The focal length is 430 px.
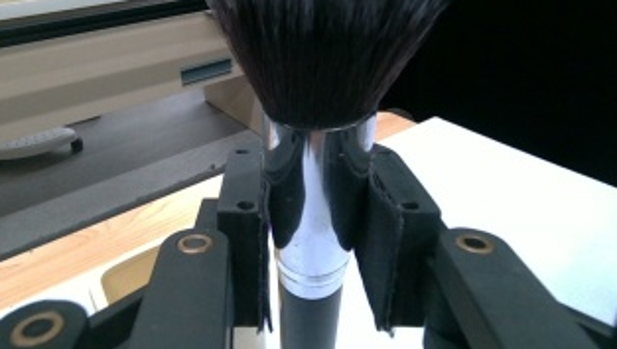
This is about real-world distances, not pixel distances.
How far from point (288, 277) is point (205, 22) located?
1525mm

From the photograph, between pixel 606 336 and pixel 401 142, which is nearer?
pixel 606 336

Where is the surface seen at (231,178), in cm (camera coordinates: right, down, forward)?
(-1.6, 0.1, 8.8)

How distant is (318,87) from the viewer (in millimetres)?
71

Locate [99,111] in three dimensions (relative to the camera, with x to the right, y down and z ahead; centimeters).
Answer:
(-71.0, -21.3, 138.1)

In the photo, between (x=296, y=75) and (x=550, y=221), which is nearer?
(x=296, y=75)

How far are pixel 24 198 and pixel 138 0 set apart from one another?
0.935 meters

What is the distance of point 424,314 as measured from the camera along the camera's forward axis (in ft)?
0.276

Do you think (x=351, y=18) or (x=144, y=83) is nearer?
(x=351, y=18)

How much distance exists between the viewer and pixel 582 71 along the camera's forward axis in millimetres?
1083

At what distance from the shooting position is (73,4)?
114.0 centimetres

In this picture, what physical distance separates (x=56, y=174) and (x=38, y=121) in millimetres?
447

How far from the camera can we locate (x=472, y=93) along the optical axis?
1.373m

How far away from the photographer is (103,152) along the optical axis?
1790mm

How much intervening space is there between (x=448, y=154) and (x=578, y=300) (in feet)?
0.804

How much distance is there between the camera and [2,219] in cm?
140.3

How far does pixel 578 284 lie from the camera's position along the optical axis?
402mm
